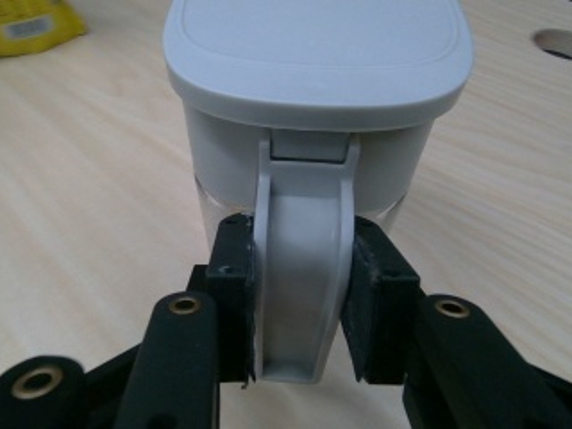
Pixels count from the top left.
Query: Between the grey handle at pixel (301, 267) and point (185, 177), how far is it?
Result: About 5.6 inches apart.
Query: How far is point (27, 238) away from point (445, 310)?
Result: Looks like 7.6 inches.
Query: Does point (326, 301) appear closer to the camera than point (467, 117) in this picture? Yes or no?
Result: Yes.
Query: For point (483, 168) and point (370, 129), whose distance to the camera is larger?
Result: Point (483, 168) is farther.
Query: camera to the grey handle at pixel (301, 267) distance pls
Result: 3.4 inches or so.
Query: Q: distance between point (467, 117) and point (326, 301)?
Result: ~8.4 inches
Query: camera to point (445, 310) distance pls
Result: Roughly 2.8 inches from the viewpoint.
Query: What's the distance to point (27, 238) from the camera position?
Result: The camera is 7.2 inches from point (27, 238).
